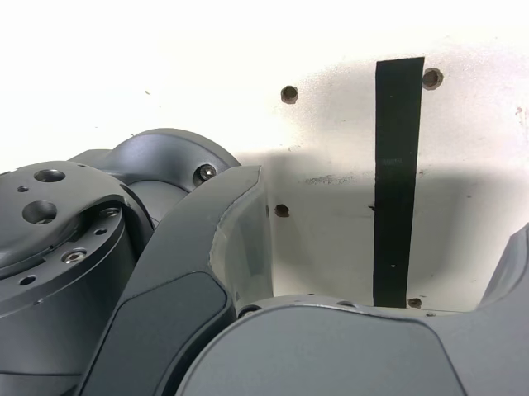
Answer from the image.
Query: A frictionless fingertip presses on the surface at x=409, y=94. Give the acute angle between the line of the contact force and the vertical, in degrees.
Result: 0
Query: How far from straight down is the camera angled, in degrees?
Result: 31
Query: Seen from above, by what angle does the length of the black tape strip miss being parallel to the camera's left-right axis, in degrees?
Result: 82
